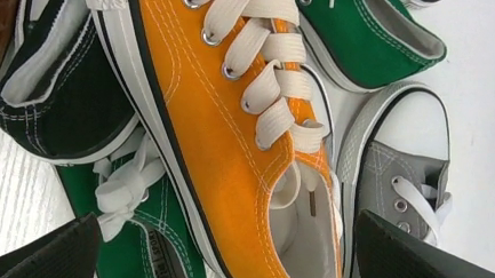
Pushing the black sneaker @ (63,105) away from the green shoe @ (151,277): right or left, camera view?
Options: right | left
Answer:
left
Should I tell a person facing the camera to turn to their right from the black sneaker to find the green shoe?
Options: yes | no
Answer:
no
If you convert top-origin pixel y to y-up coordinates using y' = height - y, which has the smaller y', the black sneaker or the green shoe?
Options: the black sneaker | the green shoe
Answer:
the green shoe
